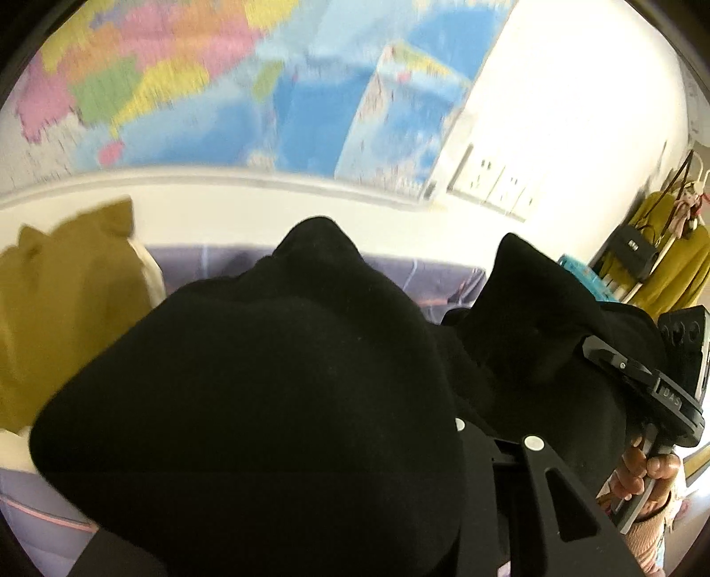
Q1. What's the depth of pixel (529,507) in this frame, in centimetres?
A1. 4.2 centimetres

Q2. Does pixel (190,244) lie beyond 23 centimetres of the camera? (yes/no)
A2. yes

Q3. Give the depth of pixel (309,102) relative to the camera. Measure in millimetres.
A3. 263 millimetres

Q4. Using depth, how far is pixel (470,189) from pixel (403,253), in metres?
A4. 0.180 metres

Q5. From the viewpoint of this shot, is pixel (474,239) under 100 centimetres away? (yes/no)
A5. yes

